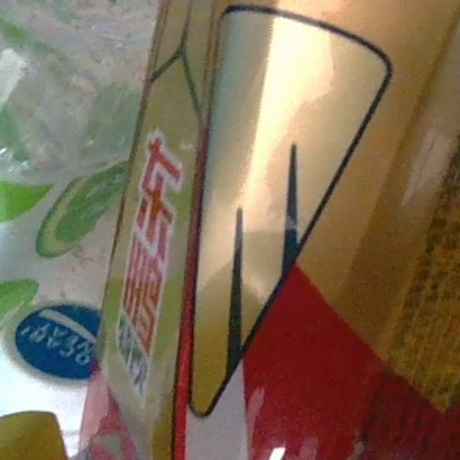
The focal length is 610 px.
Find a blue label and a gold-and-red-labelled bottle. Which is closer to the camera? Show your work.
Blue label: pixel (56, 336), depth ~ 13.3 cm
Gold-and-red-labelled bottle: pixel (406, 16), depth ~ 6.1 cm
Compare the depths: 6.1 < 13.3
Answer: gold-and-red-labelled bottle
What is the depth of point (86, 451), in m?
0.11
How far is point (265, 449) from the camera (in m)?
0.08
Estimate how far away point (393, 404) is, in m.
0.07
